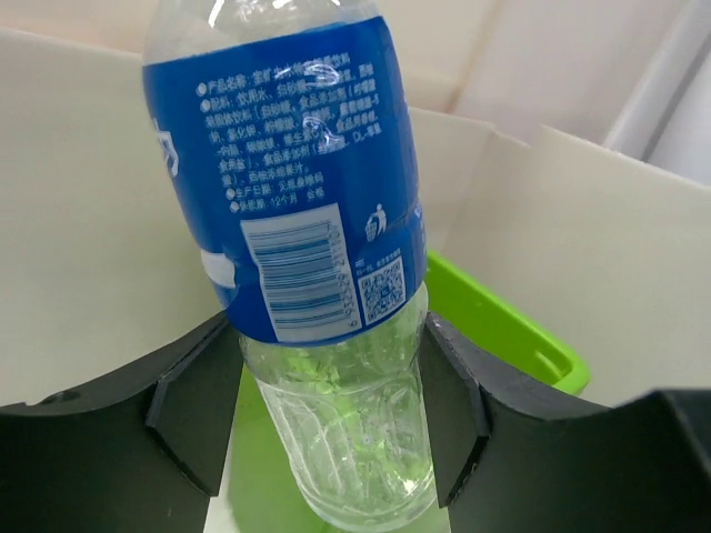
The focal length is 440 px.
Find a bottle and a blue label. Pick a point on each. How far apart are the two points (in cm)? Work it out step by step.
Bottle: at (274, 97), depth ≈ 8.2 cm
Blue label: at (284, 133), depth ≈ 8.6 cm
Offset across the image ≈ 0.6 cm
Depth offset = 8.6 - 8.2 = 0.4 cm
Total distance = √(offset across the image² + depth offset²) = √(0.6² + 0.4²) = 0.7 cm
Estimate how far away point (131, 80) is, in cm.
39.9
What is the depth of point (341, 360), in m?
0.12
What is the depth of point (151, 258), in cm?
51.2
